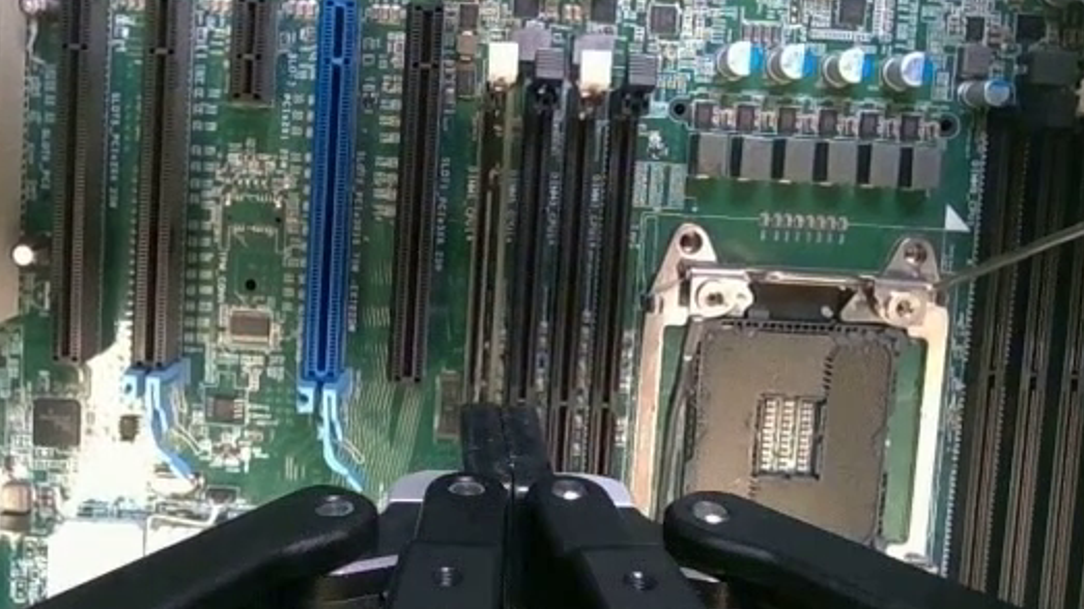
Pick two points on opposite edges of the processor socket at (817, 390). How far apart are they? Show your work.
True size ≈ 7.7 cm
Edges: (639, 375), (942, 401)
Size in the image = √((942 − 639)² + (401 − 375)²) = 304 px
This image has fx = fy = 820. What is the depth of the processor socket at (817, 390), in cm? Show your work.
Depth = focal length × true size / size in the image = 820 × 7.7 / 304 = 20.8 cm
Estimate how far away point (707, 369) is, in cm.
20.0
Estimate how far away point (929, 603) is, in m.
0.082
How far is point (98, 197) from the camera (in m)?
0.195
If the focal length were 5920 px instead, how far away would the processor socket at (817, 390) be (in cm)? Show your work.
Depth = focal length × true size / size in the image = 5920 × 7.7 / 304 = 149.9 cm
